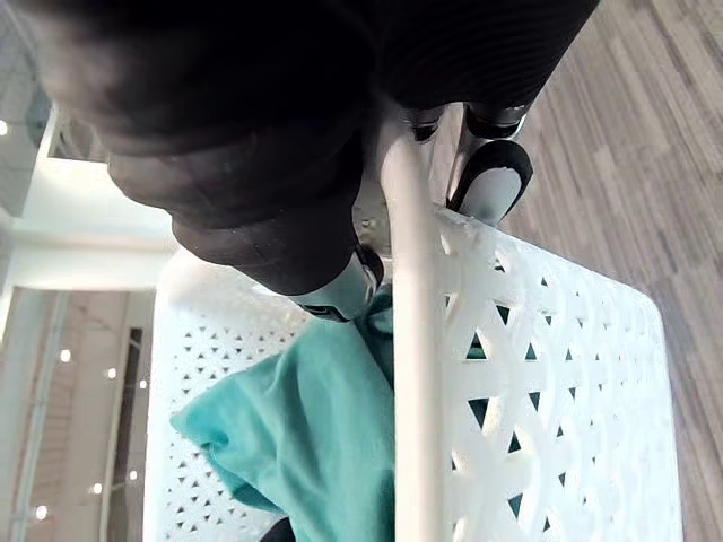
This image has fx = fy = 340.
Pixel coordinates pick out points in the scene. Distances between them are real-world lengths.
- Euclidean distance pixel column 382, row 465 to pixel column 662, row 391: 13.7 cm
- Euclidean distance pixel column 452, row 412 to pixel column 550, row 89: 117.2 cm
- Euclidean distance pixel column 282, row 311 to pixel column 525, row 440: 17.5 cm
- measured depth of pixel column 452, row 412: 6.8 cm
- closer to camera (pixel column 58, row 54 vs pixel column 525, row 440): Pixel column 58, row 54
